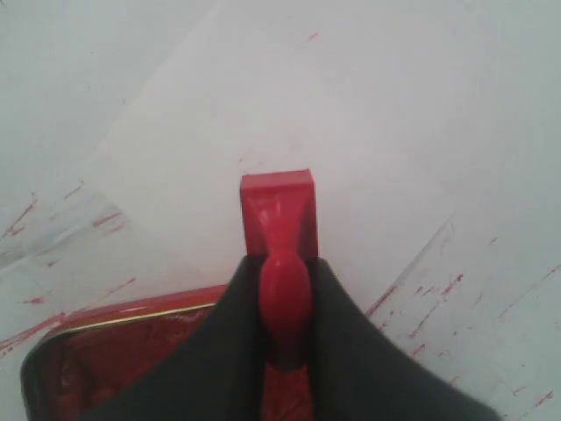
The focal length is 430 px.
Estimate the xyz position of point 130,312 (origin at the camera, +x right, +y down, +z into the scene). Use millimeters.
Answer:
(-64, 52, 187)

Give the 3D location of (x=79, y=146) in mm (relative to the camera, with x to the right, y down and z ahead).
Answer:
(-85, -19, 186)

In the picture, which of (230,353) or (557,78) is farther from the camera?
(557,78)

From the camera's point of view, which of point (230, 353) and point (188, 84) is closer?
point (230, 353)

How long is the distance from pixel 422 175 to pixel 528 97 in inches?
2.27

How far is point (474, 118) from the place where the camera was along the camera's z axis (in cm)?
19.3

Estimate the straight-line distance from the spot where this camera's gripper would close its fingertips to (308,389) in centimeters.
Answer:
9.0

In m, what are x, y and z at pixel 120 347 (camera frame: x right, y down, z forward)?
(-0.067, 0.066, 0.183)

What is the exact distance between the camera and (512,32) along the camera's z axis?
19.1 centimetres

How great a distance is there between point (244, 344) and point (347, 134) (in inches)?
5.09

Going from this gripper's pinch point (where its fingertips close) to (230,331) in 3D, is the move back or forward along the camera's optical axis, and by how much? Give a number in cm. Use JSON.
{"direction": "back", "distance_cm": 3.8}

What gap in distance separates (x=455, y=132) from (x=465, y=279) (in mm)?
67

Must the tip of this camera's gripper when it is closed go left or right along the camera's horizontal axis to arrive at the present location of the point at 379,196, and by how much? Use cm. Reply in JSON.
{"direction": "right", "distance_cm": 4.3}

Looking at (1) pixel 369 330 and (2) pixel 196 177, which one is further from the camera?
(2) pixel 196 177

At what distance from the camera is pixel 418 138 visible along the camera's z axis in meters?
0.193

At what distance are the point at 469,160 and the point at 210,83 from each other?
0.119 m

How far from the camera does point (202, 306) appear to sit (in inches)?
7.36

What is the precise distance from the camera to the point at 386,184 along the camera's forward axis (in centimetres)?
19.4

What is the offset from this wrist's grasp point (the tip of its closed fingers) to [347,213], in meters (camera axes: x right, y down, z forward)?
(0.029, -0.024, 0.074)

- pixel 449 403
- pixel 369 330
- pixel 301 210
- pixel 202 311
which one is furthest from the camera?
pixel 202 311

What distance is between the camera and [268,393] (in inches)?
7.52

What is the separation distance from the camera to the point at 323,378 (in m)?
0.081

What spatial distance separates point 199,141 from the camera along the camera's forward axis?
18.8cm

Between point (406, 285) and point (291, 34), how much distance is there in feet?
0.403

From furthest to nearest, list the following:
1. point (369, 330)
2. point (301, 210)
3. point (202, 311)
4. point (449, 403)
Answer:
point (202, 311)
point (301, 210)
point (369, 330)
point (449, 403)

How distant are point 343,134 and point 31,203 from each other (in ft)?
0.451

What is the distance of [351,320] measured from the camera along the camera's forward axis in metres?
0.085
